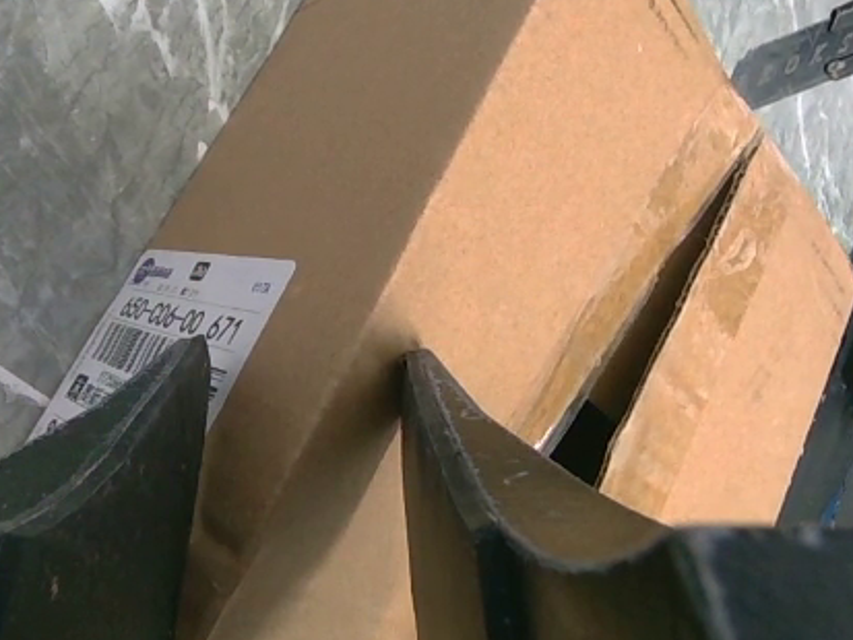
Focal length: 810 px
(1) What forward distance along the tool axis separates the fingertips from the white barcode label @ (180, 294)?
Solution: Looks like 3.3 cm.
(2) For the next grasp on the white barcode label @ (180, 294), shift left or shift right?
Solution: The answer is left.
